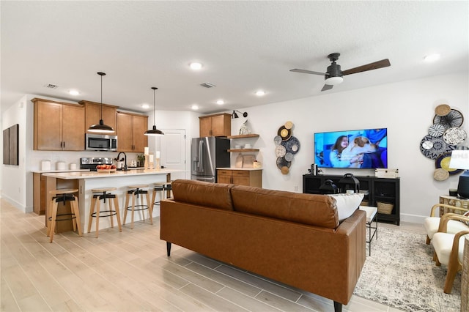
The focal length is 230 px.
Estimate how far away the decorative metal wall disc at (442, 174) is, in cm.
393.2
